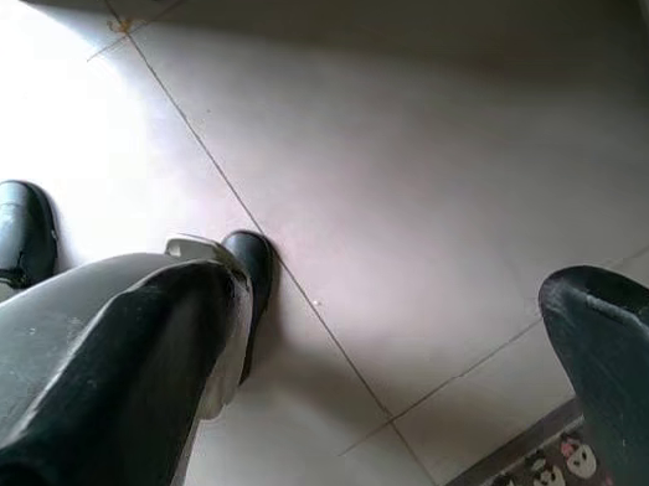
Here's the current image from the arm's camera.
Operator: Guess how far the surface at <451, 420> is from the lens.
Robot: 66.2 cm
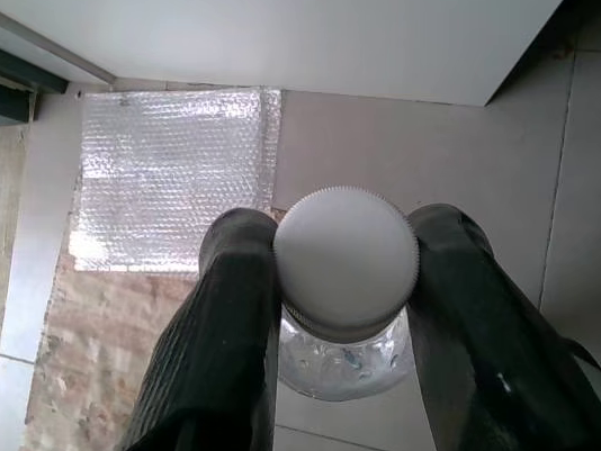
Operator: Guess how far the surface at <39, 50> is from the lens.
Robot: 59.5 cm
